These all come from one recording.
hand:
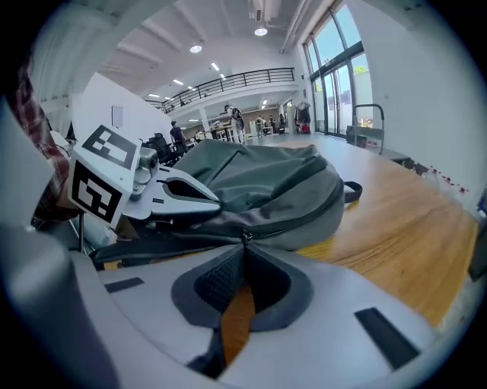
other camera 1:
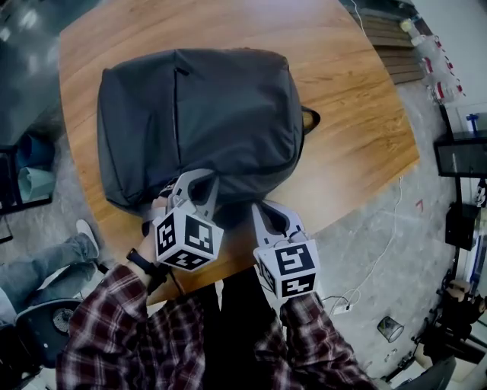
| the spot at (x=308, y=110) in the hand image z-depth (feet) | 13.7 |
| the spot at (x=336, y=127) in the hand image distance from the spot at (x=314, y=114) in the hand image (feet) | 5.5 |
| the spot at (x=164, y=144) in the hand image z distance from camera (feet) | 8.7 |
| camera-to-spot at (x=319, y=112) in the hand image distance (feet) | 12.8 |
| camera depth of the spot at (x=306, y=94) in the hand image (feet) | 12.7 |
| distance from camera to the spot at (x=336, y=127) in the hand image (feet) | 10.4 |
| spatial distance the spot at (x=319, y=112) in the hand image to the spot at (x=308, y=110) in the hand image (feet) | 1.6 |
